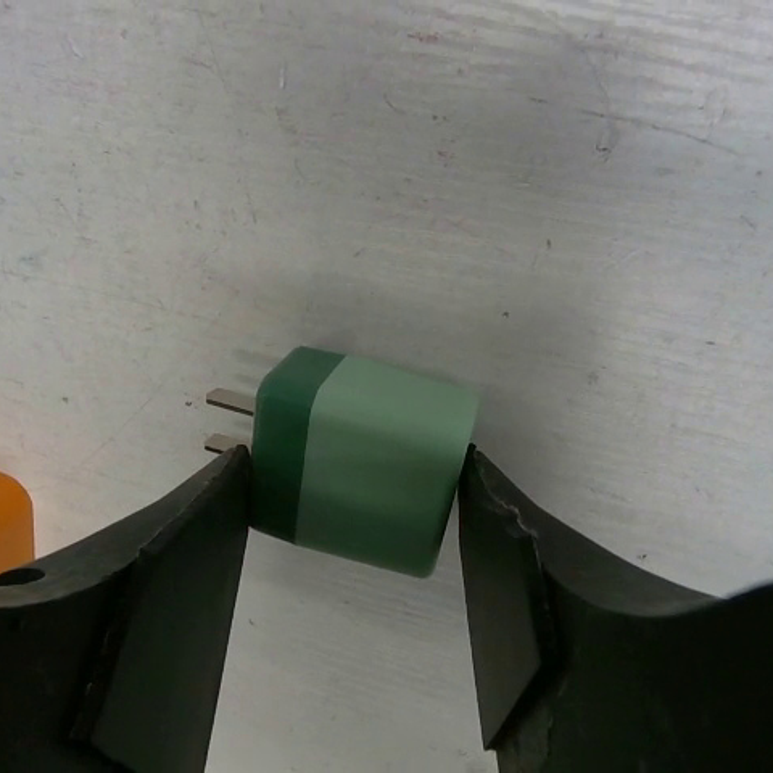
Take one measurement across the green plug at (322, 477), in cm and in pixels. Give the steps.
Physical size ~ 4.3 cm
Endpoints: (304, 546), (355, 358)
Apparent size = sqrt((355 - 304)**2 + (546 - 358)**2) = 195 px
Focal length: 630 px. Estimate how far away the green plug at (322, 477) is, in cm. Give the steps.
Depth = focal length * physical size / apparent size = 630 * 4.3 / 195 = 13.9 cm
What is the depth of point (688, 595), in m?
0.072
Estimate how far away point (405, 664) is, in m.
0.188
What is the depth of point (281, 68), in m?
0.129
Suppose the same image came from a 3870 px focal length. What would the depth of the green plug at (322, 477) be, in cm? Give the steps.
Depth = focal length * physical size / apparent size = 3870 * 4.3 / 195 = 85.3 cm
